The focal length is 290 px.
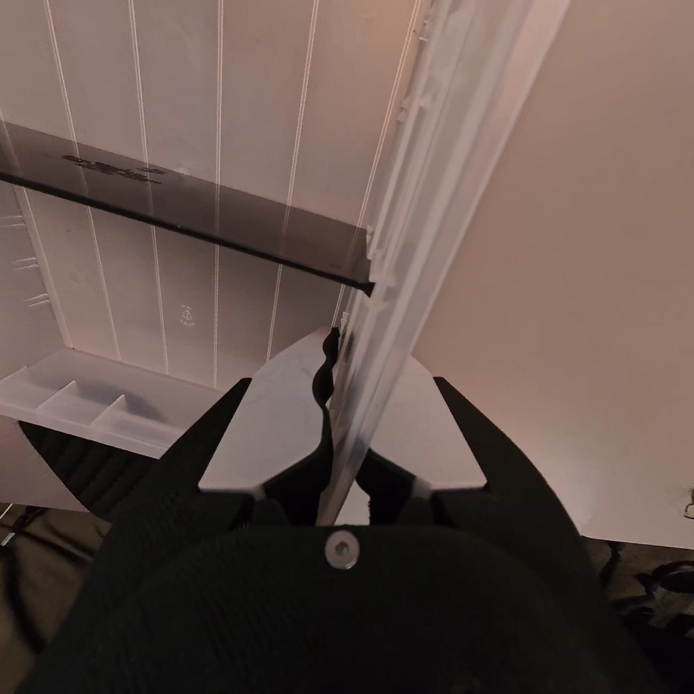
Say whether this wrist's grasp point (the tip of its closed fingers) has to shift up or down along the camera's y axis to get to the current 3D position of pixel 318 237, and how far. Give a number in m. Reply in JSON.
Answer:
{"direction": "up", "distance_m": 0.036}

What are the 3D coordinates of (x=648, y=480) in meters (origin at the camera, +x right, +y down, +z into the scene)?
(0.212, 0.094, 0.205)

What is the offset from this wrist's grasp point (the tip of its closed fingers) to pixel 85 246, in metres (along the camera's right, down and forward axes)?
(-0.144, -0.048, 0.017)

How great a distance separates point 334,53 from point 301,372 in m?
0.122

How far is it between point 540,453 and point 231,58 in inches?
10.77

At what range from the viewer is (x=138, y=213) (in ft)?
0.315

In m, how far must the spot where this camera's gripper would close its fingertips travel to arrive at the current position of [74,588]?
0.542

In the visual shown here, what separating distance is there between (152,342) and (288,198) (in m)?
0.134

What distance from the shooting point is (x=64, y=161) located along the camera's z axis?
0.398 ft

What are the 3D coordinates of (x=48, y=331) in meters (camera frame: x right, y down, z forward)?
(-0.194, -0.010, 0.189)

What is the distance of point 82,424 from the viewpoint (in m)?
0.177

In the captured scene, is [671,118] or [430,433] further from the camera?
[671,118]

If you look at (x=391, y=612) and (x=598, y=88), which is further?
(x=598, y=88)

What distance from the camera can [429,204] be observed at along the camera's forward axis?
0.050 metres

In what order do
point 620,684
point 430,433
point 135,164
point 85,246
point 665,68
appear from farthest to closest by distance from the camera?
point 85,246 → point 135,164 → point 665,68 → point 430,433 → point 620,684

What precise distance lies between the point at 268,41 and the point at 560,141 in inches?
4.75

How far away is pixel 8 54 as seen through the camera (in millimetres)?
123

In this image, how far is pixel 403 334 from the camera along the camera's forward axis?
0.212 feet

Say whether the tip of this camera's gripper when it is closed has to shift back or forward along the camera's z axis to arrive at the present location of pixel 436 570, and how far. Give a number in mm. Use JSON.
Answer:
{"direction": "back", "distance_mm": 97}

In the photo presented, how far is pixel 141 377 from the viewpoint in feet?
0.681

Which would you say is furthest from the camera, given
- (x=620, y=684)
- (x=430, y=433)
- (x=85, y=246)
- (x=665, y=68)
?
(x=85, y=246)

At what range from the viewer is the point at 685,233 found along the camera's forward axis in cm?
12.8

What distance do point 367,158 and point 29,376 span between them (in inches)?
9.39

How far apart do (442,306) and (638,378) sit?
0.122m

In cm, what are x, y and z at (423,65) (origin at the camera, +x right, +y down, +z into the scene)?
(2.7, -10.0, 10.4)

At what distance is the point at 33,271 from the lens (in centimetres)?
16.9

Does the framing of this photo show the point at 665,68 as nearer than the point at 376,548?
No
